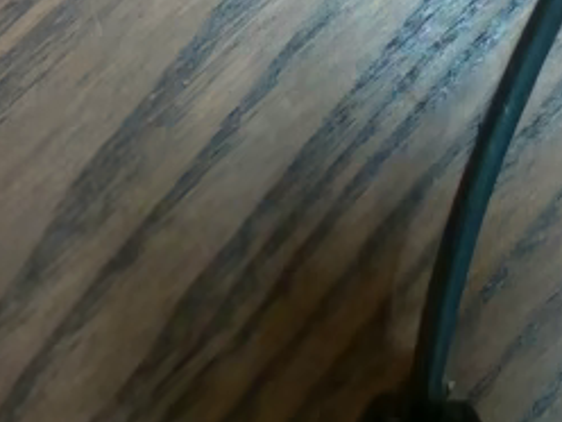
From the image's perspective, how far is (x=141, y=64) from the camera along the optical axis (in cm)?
10.4

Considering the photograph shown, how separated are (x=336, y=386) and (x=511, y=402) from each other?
0.024 meters

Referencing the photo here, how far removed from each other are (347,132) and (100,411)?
5.0 centimetres

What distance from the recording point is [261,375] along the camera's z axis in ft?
0.336

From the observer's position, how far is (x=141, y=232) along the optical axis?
0.344 ft

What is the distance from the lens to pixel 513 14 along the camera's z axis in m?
0.094

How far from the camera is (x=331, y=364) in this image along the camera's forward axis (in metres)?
0.101

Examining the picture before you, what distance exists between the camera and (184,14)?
10.3 cm

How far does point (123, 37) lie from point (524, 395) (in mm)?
73

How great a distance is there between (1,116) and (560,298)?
79 millimetres

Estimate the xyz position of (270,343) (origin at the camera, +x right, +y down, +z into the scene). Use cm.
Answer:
(-0.1, 1.8, 10.2)

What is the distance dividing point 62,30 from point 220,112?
0.024m

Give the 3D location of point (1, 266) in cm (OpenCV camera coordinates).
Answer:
(-3.7, 0.7, 10.9)

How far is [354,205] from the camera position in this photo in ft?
0.326

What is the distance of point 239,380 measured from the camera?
0.338 feet

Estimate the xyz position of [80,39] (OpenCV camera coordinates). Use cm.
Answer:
(-2.6, -2.3, 10.6)

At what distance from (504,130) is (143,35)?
50mm

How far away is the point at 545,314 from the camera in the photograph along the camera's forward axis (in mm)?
95
